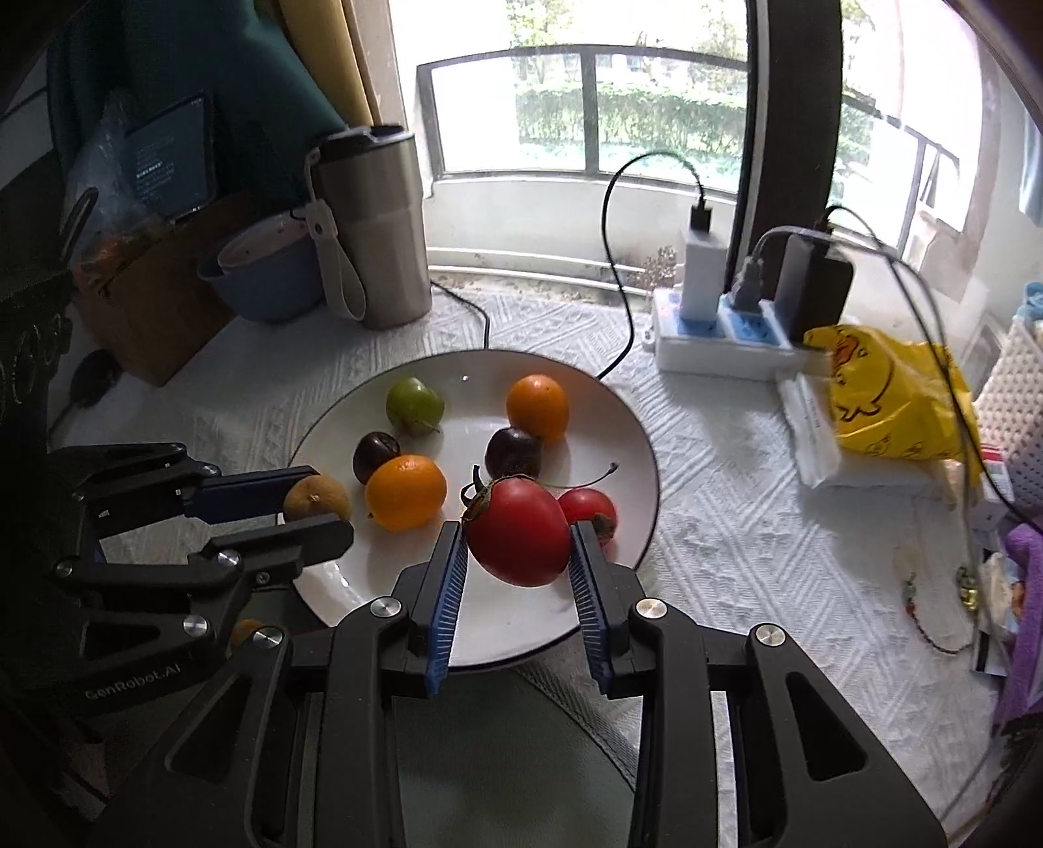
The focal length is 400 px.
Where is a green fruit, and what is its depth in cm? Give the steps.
Position in the image: (414, 405)
Edge pixels: (385, 401), (444, 412)
Span in the image = sqrt((444 - 385)^2 + (412 - 401)^2) = 60 px
Real span ≈ 3.3 cm
Distance from the camera = focal length * real span / span in the image = 400 * 3.3 / 60 = 22.0 cm
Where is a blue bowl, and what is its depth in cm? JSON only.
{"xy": [261, 274], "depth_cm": 27.6}
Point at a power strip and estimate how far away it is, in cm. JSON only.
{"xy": [724, 336], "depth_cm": 23.2}
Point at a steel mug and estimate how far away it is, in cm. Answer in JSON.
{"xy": [375, 229], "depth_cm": 24.9}
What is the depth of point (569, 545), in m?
0.111
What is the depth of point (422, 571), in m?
0.094
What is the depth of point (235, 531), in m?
0.186
